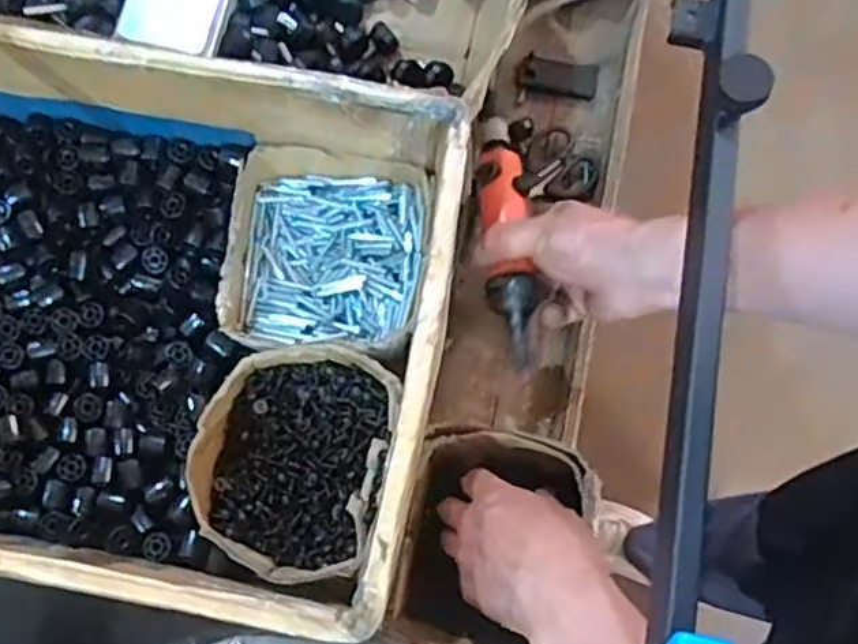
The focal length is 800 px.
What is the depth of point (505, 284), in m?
0.605
